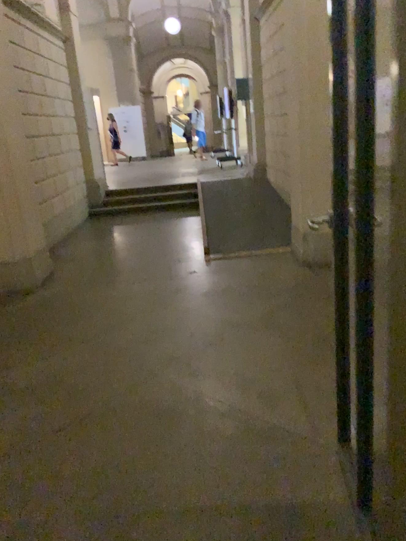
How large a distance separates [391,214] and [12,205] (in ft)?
14.5

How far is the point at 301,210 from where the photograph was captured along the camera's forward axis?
482cm

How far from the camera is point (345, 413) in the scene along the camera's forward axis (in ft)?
6.16

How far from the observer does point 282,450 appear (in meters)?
2.18

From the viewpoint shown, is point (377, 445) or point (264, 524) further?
point (264, 524)

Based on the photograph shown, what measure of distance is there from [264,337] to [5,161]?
118 inches

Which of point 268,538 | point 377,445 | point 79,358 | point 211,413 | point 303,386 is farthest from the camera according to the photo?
point 79,358

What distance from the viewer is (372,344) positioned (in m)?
1.20

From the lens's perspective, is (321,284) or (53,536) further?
(321,284)

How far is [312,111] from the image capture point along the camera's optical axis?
4407 mm

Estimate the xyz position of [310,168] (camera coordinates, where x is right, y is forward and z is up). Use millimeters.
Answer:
(1000, 4567, 947)

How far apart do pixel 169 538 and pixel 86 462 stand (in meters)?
0.61

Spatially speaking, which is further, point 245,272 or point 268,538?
point 245,272

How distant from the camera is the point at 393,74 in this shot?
3.26 ft

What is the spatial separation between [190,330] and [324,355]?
0.99 metres

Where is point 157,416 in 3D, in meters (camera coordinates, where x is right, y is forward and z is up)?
(-0.23, 2.53, -0.75)

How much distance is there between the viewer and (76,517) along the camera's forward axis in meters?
1.91

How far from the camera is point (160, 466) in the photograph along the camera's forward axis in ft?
7.05

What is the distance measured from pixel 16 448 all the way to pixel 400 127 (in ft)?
7.30

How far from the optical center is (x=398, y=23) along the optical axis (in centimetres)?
97

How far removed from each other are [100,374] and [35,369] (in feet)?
1.53

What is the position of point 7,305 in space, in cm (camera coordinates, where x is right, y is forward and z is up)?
(-177, 444, -31)

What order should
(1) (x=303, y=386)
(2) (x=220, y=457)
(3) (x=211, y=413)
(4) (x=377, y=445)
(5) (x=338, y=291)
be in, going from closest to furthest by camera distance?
(4) (x=377, y=445)
(5) (x=338, y=291)
(2) (x=220, y=457)
(3) (x=211, y=413)
(1) (x=303, y=386)
